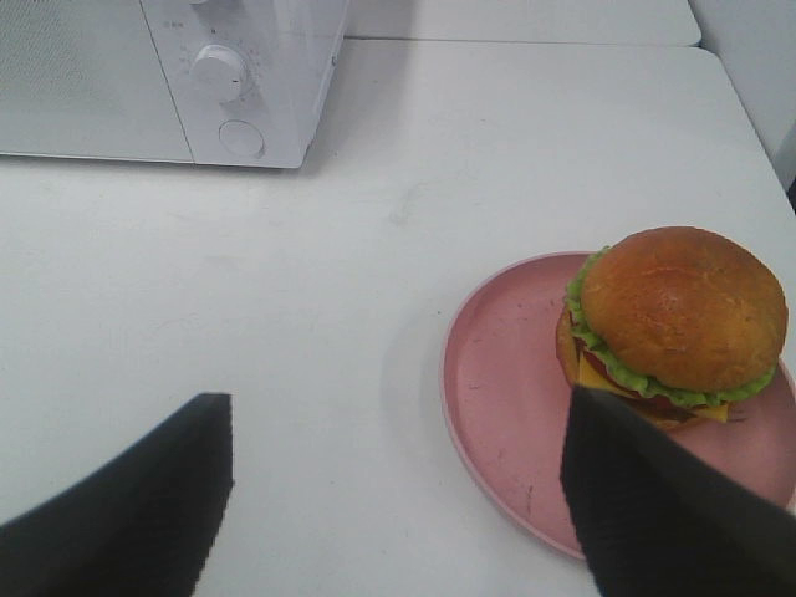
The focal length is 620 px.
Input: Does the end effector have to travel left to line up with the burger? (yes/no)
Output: no
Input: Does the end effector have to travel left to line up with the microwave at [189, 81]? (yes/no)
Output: yes
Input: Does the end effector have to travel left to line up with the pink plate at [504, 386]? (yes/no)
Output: no
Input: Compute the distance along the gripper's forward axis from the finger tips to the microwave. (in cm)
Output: 39.3
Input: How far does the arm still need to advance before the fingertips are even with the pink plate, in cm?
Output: 24.3
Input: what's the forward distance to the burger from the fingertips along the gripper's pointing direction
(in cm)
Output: 18.3
